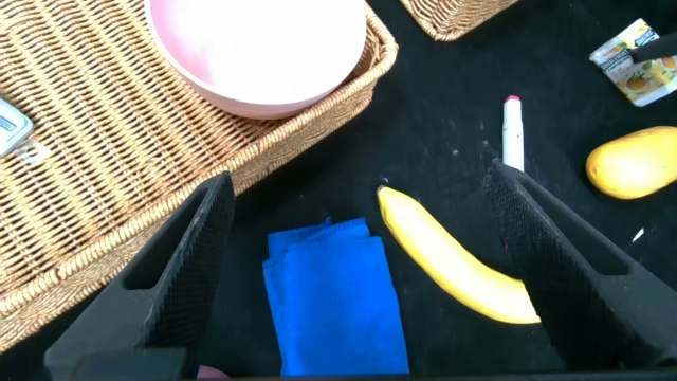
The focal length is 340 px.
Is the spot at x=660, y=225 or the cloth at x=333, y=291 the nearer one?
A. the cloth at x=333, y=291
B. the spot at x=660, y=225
A. the cloth at x=333, y=291
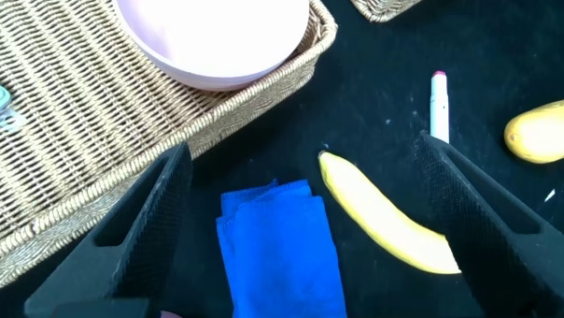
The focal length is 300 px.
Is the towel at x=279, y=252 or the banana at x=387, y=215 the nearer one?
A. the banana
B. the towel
B. the towel
